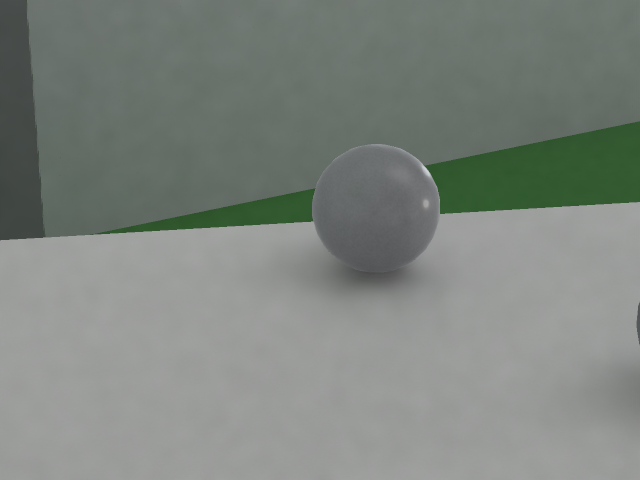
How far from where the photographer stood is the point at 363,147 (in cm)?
47.9

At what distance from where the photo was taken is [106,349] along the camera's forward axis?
438 mm

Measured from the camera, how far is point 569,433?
395mm

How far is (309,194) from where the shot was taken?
4.490 m

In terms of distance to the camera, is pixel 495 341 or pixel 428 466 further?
pixel 495 341

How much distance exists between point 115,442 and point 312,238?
0.147m

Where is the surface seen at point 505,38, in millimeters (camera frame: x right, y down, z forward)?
(601, -652, 4710)

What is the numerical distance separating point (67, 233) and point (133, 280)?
373.3cm

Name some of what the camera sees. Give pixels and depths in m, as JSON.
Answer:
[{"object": "ball", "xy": [376, 208], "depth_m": 0.464}]

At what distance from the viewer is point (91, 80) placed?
13.216 feet

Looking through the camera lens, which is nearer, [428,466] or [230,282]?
[428,466]

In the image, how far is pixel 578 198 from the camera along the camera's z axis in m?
4.468

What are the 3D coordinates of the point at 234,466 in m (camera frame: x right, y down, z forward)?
(-0.022, 0.059, 0.379)

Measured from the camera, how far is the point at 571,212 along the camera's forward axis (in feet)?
1.769

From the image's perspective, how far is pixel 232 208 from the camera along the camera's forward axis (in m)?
4.383

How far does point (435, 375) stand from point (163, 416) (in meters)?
0.081

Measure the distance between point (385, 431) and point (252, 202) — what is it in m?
4.042

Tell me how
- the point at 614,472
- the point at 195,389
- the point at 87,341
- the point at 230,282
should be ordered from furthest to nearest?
1. the point at 230,282
2. the point at 87,341
3. the point at 195,389
4. the point at 614,472
